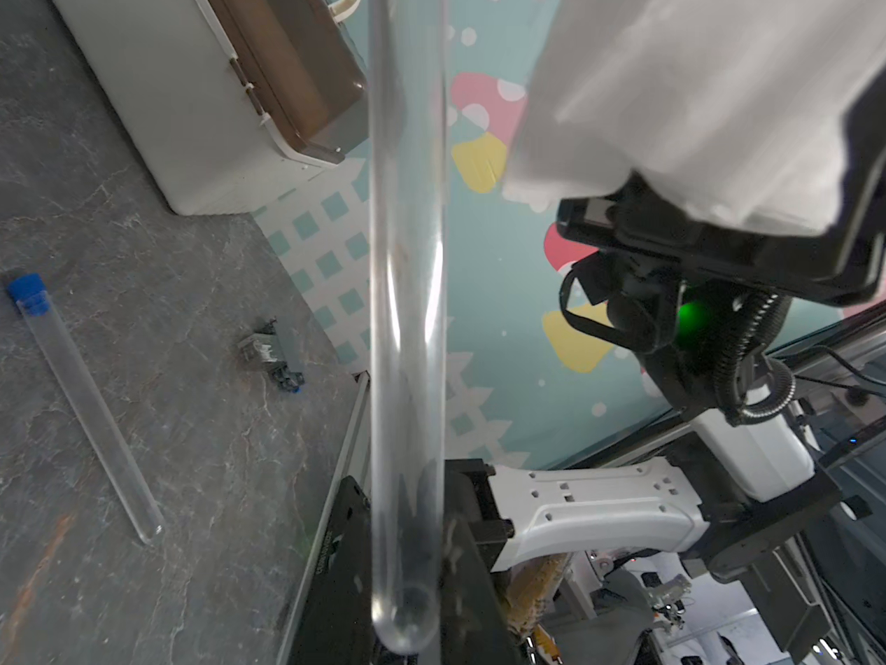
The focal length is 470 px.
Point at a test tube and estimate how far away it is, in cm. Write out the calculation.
Location: (28, 292)
Edge pixels: (20, 278), (157, 534)
Span in pixels = √((157 - 20)² + (534 - 278)²) = 290 px
Real span ≈ 15.8 cm
Distance from the camera = focal length × real span / span in pixels = 470 × 15.8 / 290 = 25.6 cm
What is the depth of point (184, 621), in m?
0.264
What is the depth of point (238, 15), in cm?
40.6
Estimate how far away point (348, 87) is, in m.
0.405
